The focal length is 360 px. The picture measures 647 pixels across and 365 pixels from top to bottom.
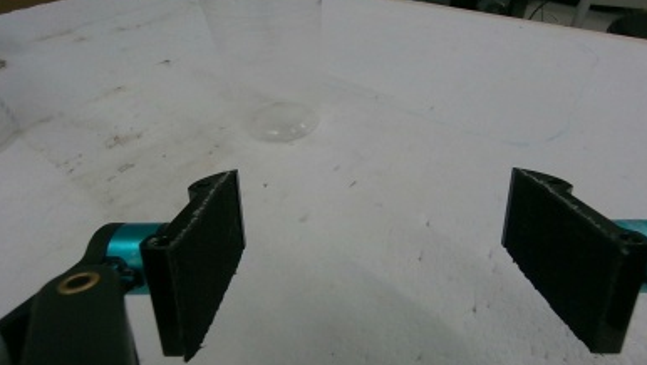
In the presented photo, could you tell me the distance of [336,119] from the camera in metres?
0.23

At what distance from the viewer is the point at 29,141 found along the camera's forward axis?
0.753 ft

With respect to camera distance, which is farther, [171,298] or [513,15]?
[513,15]

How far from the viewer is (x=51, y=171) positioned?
205 mm

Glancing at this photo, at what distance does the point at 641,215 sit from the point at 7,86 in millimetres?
423

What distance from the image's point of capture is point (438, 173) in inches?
7.27

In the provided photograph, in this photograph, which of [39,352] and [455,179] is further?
[455,179]

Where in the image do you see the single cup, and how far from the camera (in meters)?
(260, 39), 0.171 meters

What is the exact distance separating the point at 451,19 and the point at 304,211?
0.28 metres

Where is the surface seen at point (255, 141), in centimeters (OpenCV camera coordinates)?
(-4.0, -2.4, 21.5)

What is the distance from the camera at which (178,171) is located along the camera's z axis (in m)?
0.20

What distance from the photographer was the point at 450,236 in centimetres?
15.5

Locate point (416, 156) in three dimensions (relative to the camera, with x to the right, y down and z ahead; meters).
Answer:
(0.051, -0.014, 0.195)

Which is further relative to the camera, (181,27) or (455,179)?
(181,27)

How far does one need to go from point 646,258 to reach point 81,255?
0.19 m

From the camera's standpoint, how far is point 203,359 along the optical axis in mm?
125

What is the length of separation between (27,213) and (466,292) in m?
0.21

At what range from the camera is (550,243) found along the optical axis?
8.1 centimetres
